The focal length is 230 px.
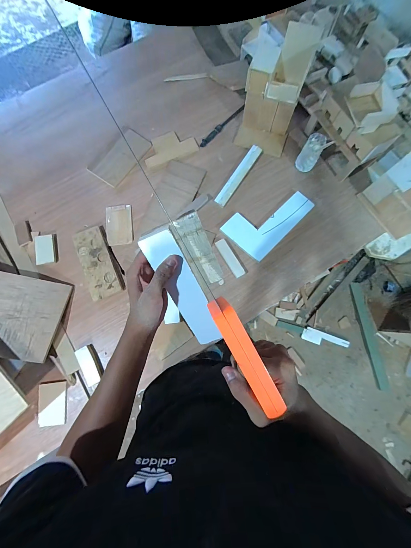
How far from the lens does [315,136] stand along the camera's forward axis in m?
0.724

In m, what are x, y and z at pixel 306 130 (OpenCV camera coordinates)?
(0.369, -0.521, 0.827)

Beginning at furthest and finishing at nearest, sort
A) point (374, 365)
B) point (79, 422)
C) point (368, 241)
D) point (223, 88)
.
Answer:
point (374, 365)
point (223, 88)
point (368, 241)
point (79, 422)

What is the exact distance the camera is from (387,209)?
28.49 inches

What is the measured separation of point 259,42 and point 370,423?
192.5 centimetres

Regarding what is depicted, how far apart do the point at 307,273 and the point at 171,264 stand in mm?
577

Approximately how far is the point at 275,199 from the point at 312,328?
95.3 centimetres

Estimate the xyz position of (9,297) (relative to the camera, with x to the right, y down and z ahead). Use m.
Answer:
(-0.564, 0.068, 0.654)

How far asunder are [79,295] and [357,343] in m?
1.542

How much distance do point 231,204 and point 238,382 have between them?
64.4 cm

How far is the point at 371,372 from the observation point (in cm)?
136.4

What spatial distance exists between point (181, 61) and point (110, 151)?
0.463 metres

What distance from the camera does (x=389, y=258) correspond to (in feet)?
2.432

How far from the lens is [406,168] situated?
625 millimetres

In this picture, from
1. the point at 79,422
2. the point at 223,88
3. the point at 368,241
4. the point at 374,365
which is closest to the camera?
the point at 79,422

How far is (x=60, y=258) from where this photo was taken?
751mm

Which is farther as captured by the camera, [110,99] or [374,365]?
[374,365]

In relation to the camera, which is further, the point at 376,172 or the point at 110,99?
the point at 110,99

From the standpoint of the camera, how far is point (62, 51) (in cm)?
183.9

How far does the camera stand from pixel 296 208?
2.501 feet

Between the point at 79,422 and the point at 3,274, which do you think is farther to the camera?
the point at 3,274

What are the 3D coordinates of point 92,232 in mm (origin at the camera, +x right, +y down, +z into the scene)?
(-375, -138, 752)

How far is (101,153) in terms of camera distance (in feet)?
2.696
